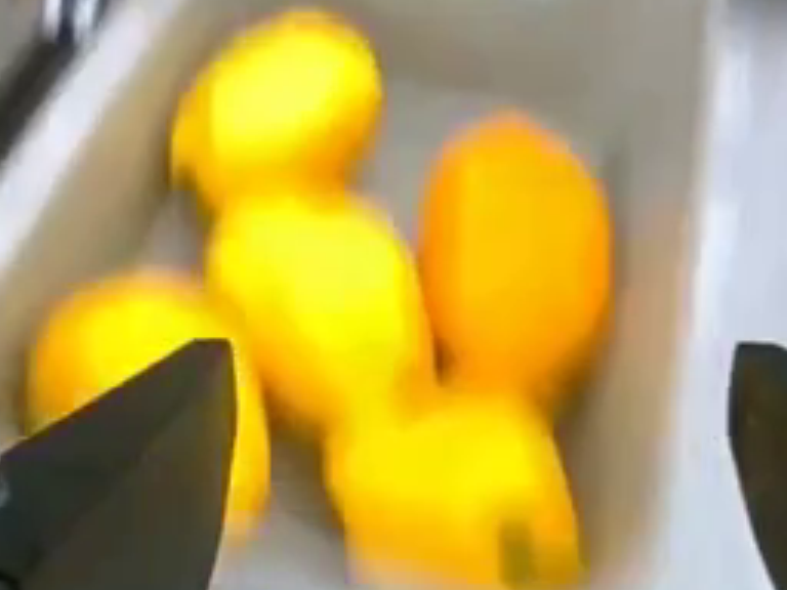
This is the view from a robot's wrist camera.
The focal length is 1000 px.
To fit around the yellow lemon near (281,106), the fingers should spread 0.057 m.
